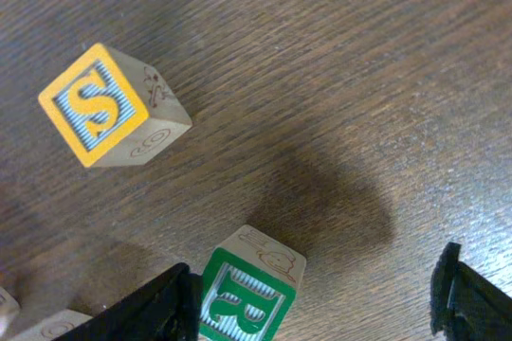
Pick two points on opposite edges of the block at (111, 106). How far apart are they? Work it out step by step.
True size ≈ 4.4 cm
Edge pixels: (76, 60), (151, 158)
Size in the image = √((151 - 76)² + (158 - 60)²) = 123 px
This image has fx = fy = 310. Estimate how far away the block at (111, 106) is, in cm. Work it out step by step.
Distance = focal length × true size / size in the image = 310 × 4.4 / 123 = 11.1 cm
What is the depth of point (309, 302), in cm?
13.0
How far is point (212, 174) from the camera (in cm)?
13.3
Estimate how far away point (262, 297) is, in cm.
9.8
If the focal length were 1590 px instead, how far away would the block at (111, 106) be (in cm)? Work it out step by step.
Distance = focal length × true size / size in the image = 1590 × 4.4 / 123 = 56.9 cm
